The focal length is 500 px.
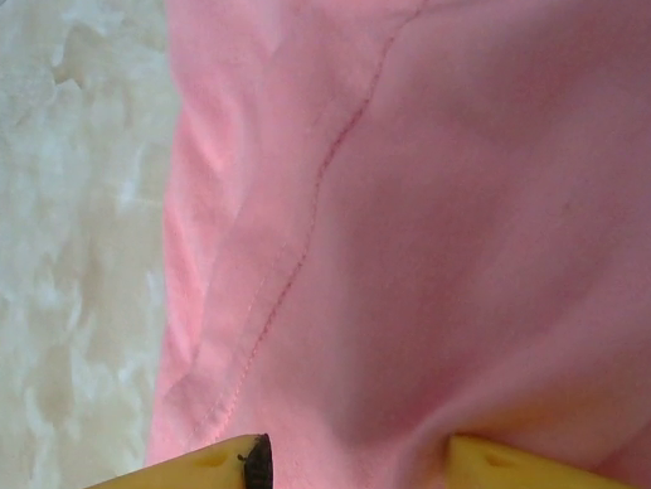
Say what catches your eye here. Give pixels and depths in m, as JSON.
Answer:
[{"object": "shirt", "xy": [492, 190], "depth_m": 0.088}]

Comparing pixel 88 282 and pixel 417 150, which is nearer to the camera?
pixel 417 150

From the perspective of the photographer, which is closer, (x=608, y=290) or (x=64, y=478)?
(x=608, y=290)

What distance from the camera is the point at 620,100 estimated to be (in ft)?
0.258

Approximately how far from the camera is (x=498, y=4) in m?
0.090

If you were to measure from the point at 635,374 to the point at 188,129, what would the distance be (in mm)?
135

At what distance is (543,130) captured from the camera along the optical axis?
3.33 inches

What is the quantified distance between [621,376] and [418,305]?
3.6 centimetres

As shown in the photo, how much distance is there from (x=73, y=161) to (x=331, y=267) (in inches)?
6.40

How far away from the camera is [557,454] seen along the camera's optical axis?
7.7 centimetres

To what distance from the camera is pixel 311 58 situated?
0.119m

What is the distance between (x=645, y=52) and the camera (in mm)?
77

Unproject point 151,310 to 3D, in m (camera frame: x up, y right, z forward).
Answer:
(-0.023, -0.060, 0.174)

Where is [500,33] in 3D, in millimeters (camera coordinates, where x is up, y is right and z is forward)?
(37, 31, 87)

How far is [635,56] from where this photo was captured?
0.078 m

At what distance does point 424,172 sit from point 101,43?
173 millimetres

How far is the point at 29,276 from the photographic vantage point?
24.3 centimetres

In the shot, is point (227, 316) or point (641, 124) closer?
point (641, 124)
